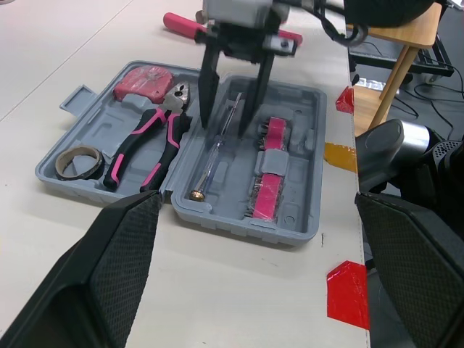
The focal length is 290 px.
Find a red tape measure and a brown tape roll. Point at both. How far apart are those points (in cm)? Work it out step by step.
Red tape measure: pixel (144, 80), depth ≈ 34.0 cm
Brown tape roll: pixel (93, 170), depth ≈ 25.5 cm
Offset in the image plane ≈ 11.0 cm
Depth offset = 34.0 − 25.5 = 8.5 cm
Distance = √(offset in the image plane² + depth offset²) = √(11.0² + 8.5²) = 13.9 cm
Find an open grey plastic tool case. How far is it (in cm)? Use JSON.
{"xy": [297, 217], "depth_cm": 24.1}
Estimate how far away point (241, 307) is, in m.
0.203
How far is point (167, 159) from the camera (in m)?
0.260
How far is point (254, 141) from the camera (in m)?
0.293
